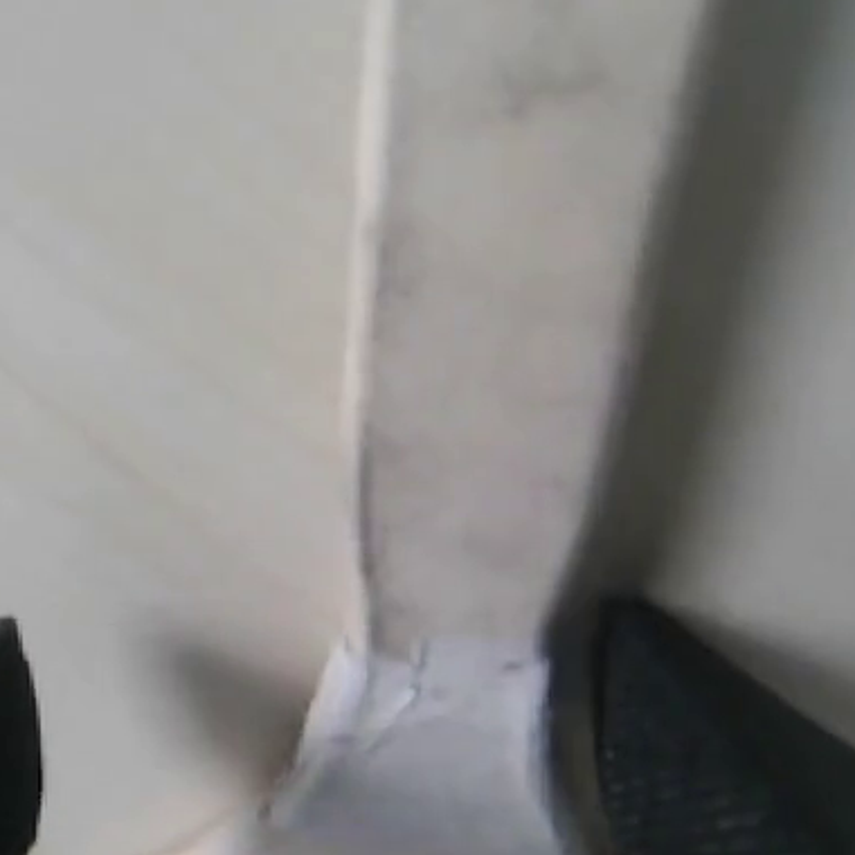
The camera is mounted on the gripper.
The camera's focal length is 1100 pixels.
Report the horizontal and vertical correction that brings the gripper in line with the brush @ (514, 356). No need to be exact. right 17mm, then up 40mm
Work out how far the brush @ (514, 356) is from the camera's viewpoint. No need to be exact. 101mm
